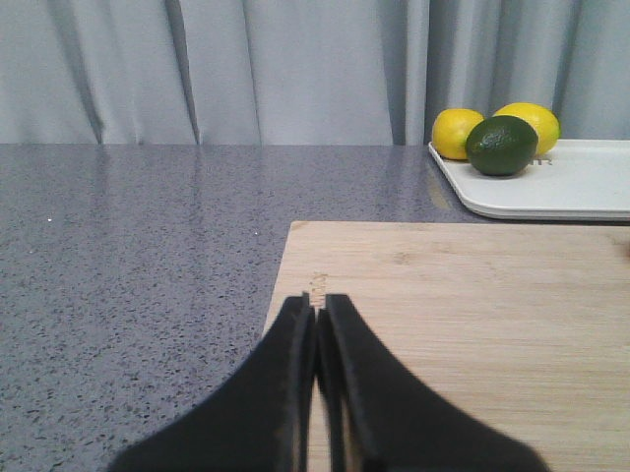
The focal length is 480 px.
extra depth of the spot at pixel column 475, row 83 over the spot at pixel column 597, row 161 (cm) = 9.7
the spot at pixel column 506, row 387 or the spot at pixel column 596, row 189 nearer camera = spot at pixel column 506, row 387
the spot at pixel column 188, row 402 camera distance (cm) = 22.1
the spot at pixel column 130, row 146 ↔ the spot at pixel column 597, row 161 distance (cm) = 61.3
